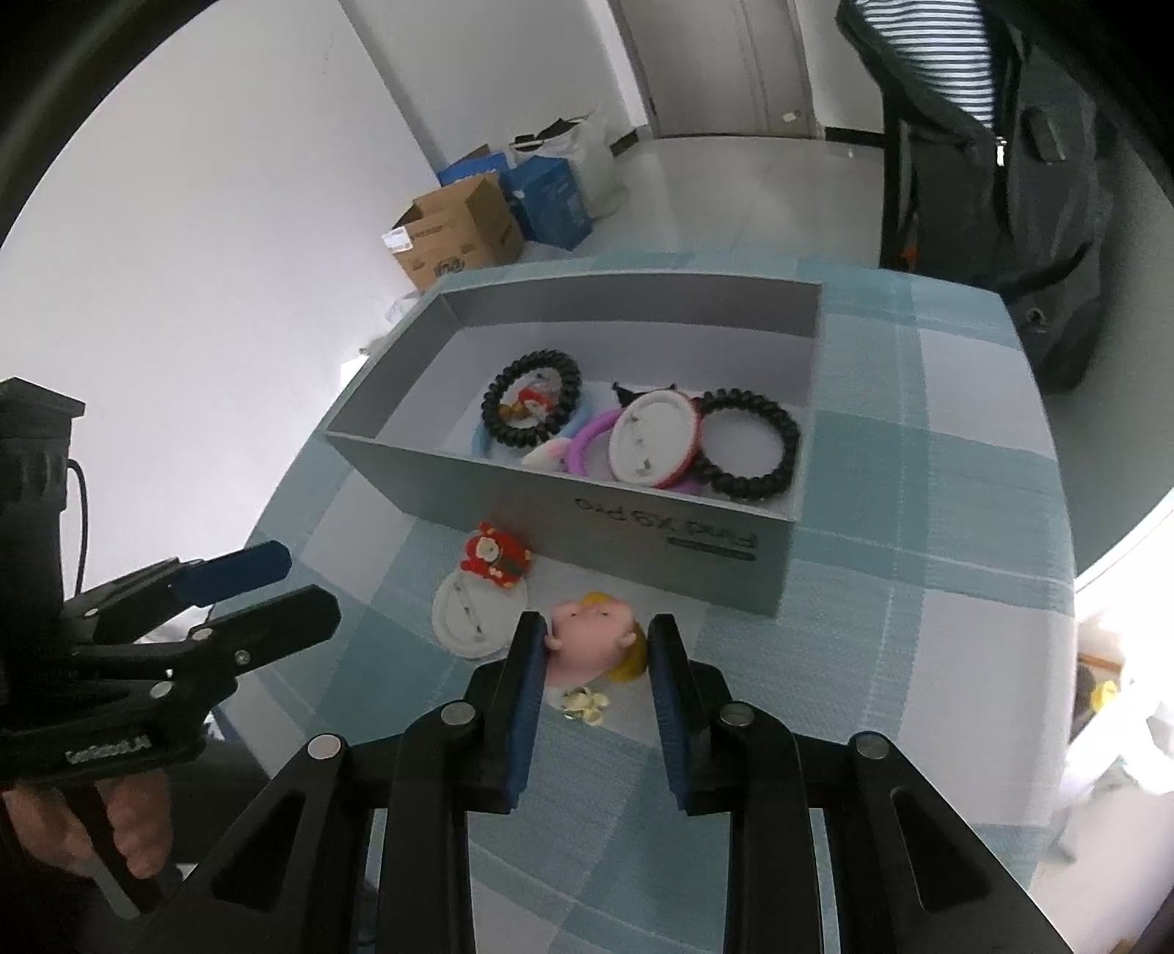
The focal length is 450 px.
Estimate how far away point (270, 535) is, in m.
0.239
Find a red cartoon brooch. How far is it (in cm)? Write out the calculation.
Pixel: (499, 558)
Opposite edges: (485, 578), (507, 534)
Apparent size = sqrt((507 - 485)^2 + (578 - 534)^2) = 49 px
Real size: about 1.8 cm
Depth = focal length * real size / apparent size = 450 * 1.8 / 49 = 16.5 cm
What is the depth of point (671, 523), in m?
0.107
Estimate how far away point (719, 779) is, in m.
0.064
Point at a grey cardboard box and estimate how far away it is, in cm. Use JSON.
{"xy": [698, 332], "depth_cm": 16.8}
